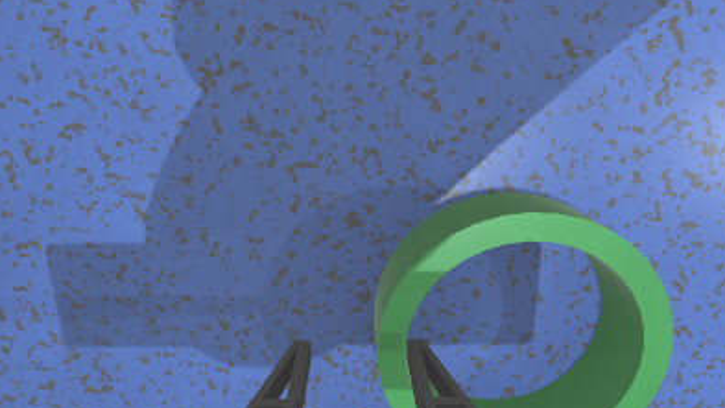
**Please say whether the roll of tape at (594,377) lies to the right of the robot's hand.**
Yes

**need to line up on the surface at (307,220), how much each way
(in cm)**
1.8 left, 3.3 up

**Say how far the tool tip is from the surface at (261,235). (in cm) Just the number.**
5.3

